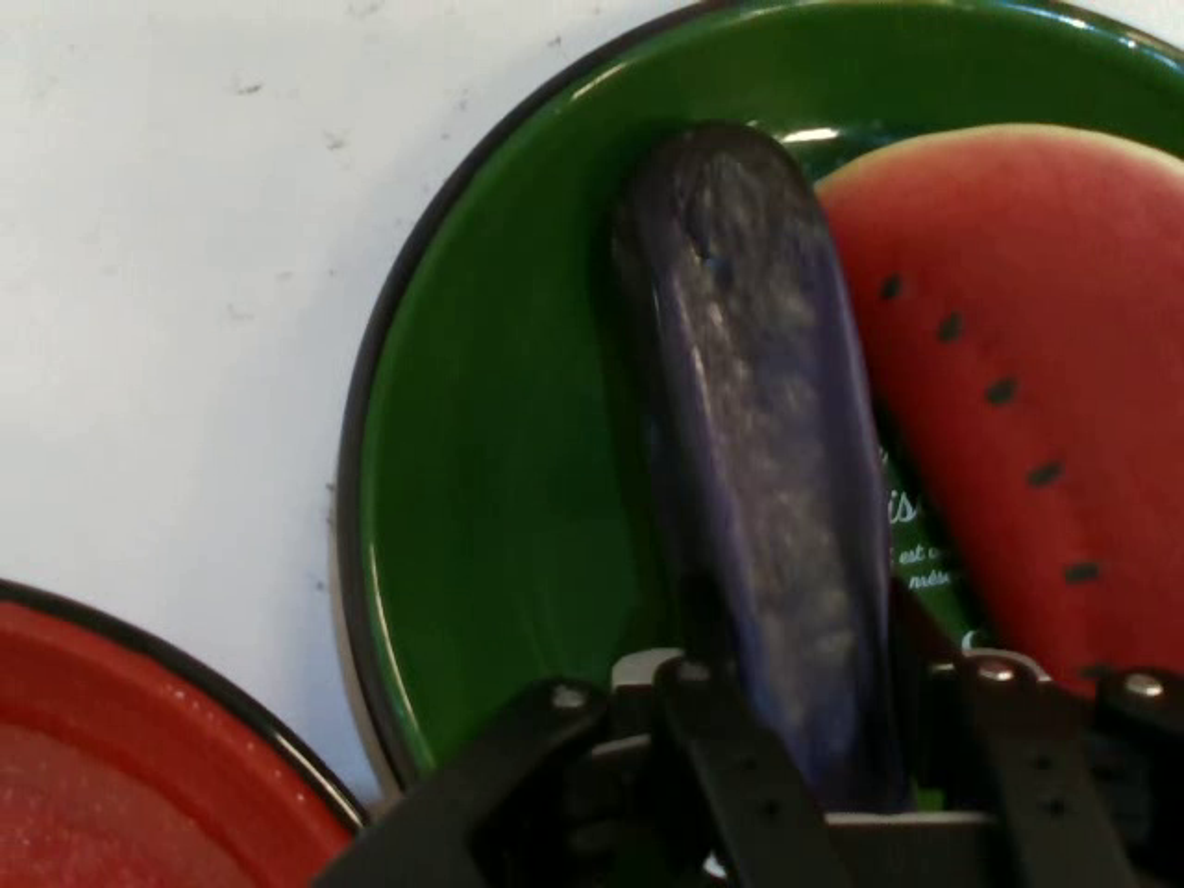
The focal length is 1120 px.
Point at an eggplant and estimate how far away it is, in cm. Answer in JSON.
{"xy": [759, 465], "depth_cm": 18.0}
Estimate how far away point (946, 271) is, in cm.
21.9
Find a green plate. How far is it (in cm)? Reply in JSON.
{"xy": [491, 502], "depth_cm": 23.2}
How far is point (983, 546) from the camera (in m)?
0.227
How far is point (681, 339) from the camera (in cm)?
18.6
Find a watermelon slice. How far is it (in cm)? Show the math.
Pixel: (1036, 389)
Edge pixels: (1002, 128), (1002, 633)
Size in the image = 633 - 128 = 505 px
Physical size ~ 9.9 cm
Depth = focal length * physical size / size in the image = 1120 * 9.9 / 505 = 22.0 cm
